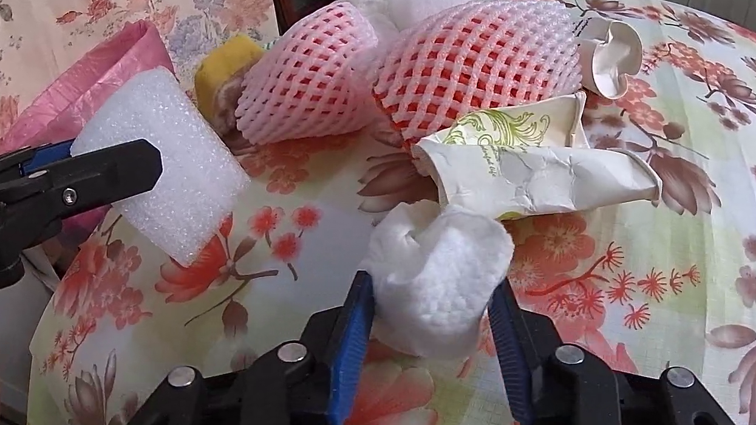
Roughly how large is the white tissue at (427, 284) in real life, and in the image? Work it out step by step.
Real span ≈ 5.0 cm
Edges: (401, 352), (457, 207)
Span in the image = √((457 − 401)² + (352 − 207)²) = 155 px
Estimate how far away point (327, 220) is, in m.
0.19
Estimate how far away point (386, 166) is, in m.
0.21
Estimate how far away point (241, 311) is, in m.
0.16
